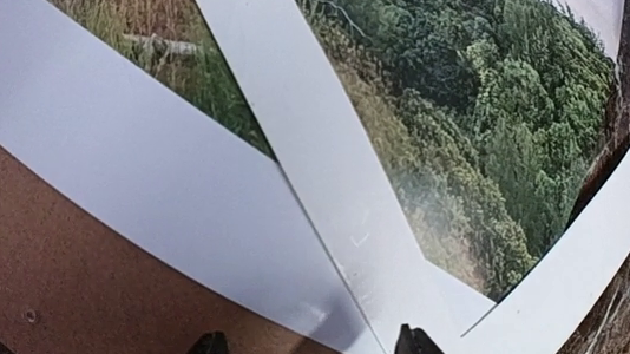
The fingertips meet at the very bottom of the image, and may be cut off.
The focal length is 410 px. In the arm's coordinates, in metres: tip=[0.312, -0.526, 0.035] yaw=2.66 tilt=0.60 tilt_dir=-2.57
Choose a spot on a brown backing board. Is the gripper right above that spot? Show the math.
Brown backing board: at (19, 249)
Going straight down, the gripper lands at: (300, 335)
Offset right in the image ≈ -0.074 m
Offset up in the image ≈ 0.026 m
Image right, in the arm's axes = (cos(yaw), sin(yaw)) = (cos(2.66), sin(2.66)) = (-0.886, 0.463)
Image up, in the arm's axes = (-sin(yaw), cos(yaw)) = (-0.463, -0.886)
Move = offset right · image right + offset up · image up = -0.074 · (-0.886, 0.463) + 0.026 · (-0.463, -0.886) = (0.054, -0.057) m
Target = tip + move = (0.312, -0.526) + (0.054, -0.057) = (0.366, -0.583) m
Distance to move = √(0.054² + (-0.057)²) = 0.079 m
Lined up (within 0.02 m)? 0.079 ≥ 0.02, so no
